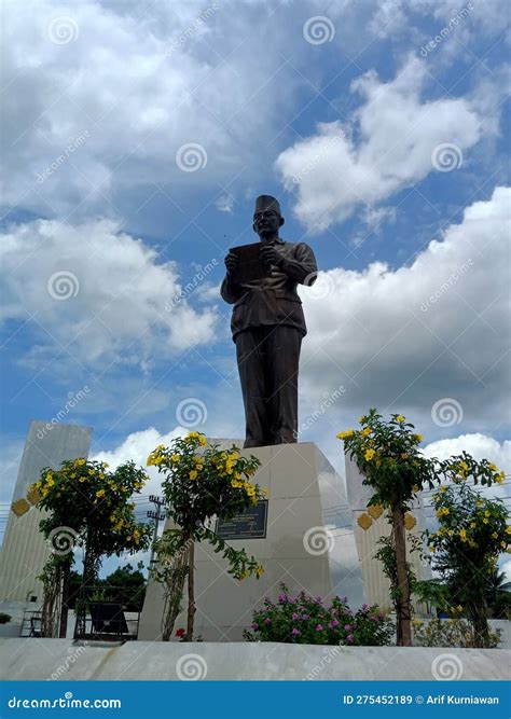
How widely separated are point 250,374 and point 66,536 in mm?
3122

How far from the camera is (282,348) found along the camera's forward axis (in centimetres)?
783

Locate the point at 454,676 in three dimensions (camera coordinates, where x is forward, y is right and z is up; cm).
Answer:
(356, 124, -198)

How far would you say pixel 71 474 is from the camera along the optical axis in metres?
6.31

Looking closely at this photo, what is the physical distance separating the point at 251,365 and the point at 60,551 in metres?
3.36

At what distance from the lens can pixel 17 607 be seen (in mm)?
12617

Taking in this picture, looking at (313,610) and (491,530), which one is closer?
(313,610)

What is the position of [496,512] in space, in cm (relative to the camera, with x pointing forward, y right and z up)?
(638, 269, -171)

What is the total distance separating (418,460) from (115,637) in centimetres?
345

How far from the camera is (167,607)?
6.14 m

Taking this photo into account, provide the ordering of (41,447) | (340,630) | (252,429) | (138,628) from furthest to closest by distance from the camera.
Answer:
1. (41,447)
2. (252,429)
3. (138,628)
4. (340,630)

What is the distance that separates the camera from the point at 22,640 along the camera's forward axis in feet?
14.0

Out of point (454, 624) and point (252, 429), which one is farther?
point (252, 429)

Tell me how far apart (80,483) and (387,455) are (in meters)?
3.32

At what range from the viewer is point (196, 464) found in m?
5.30

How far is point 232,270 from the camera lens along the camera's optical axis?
8.30 metres

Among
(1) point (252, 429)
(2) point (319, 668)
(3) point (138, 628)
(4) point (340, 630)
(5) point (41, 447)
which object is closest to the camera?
(2) point (319, 668)

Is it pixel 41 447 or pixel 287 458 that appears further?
pixel 41 447

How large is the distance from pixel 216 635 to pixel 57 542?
6.54ft

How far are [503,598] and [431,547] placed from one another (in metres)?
15.3

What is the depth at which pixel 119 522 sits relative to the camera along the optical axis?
6312 mm

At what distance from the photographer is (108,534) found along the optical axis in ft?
21.2

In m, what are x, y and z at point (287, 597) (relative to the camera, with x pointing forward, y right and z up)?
(5.49, 0.31, -2.29)
